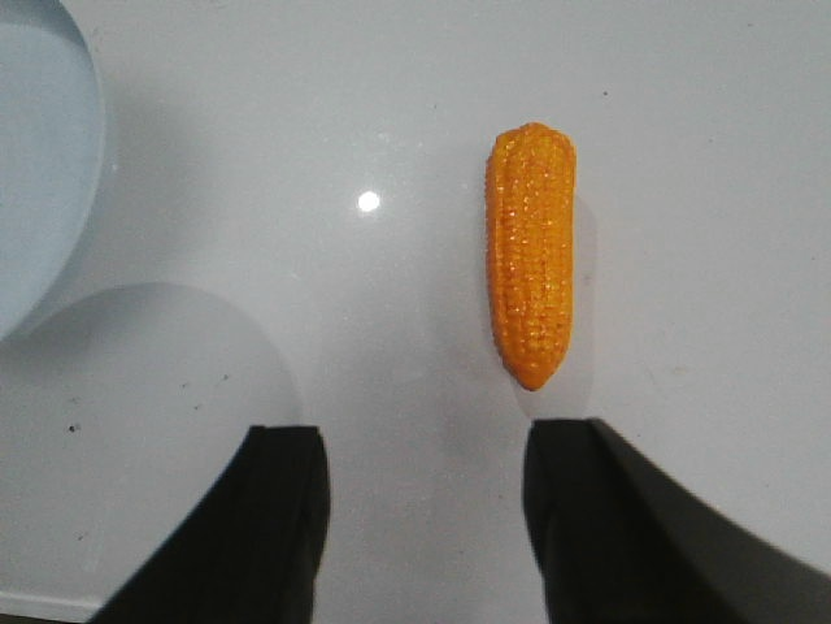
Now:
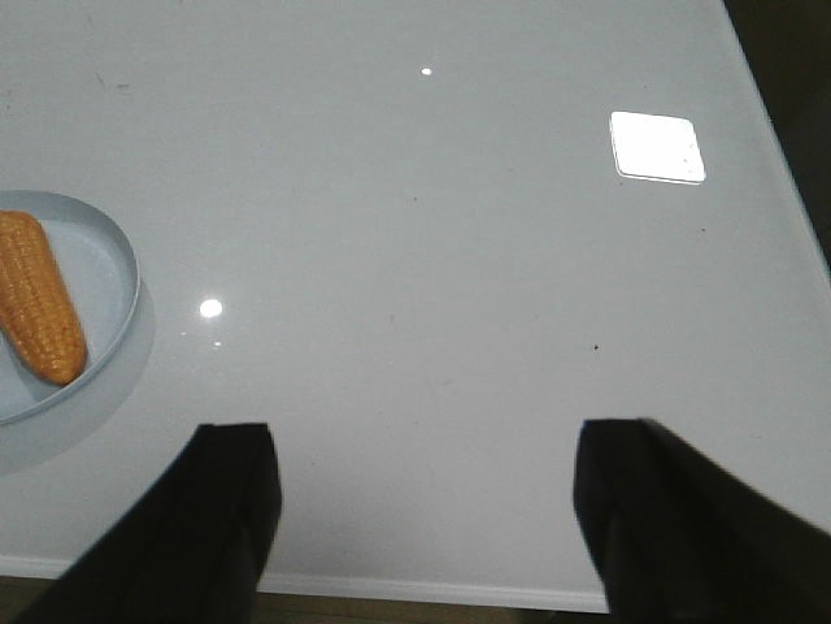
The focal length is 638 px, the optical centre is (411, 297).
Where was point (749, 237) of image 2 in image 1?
out of view
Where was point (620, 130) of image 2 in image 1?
out of view
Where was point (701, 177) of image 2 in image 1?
out of view
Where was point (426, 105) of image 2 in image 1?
out of view
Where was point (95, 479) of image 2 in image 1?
hidden
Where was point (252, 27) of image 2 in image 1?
out of view
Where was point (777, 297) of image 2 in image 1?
out of view
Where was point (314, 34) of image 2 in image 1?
out of view
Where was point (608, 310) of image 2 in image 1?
out of view
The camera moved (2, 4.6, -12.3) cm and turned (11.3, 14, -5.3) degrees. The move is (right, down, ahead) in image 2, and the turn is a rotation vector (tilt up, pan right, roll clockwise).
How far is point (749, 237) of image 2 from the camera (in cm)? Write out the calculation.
Match in image 1: out of view, so can't triangulate
Estimated depth ≈ 54.9 cm
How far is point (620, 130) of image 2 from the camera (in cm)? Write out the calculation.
Match in image 1: out of view, so can't triangulate
Estimated depth ≈ 60.9 cm
